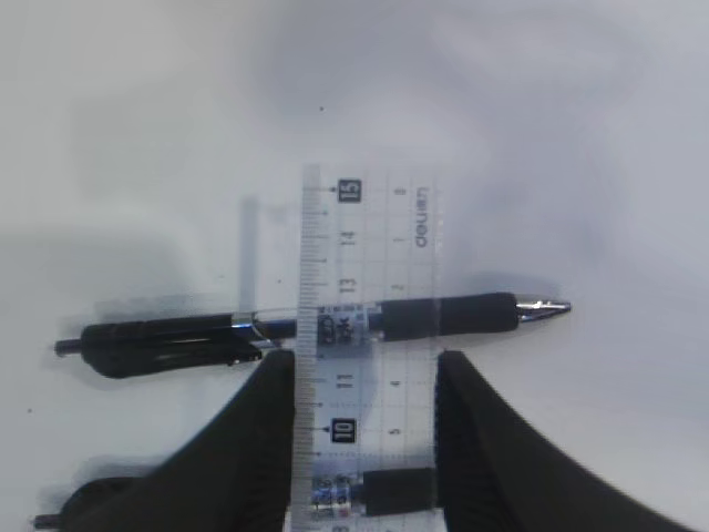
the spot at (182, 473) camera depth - 0.074 meters
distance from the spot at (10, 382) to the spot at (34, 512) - 0.038 meters
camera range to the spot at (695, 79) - 0.163 meters
